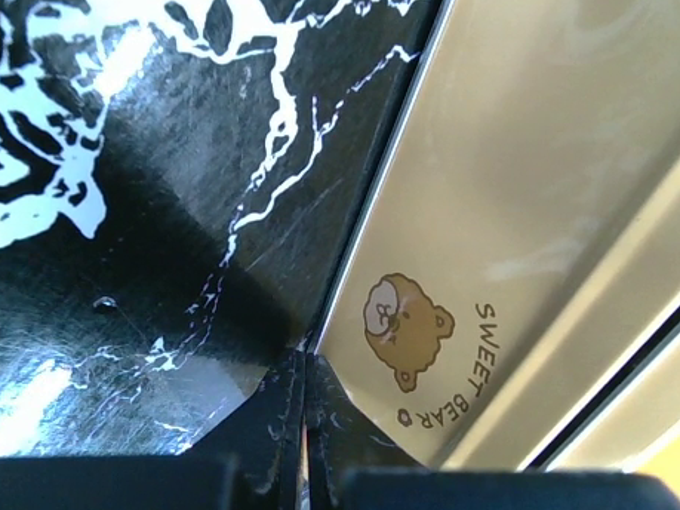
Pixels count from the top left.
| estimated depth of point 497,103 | 95 mm |
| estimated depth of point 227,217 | 99 mm |
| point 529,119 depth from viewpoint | 92 mm |
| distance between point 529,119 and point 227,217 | 51 mm |
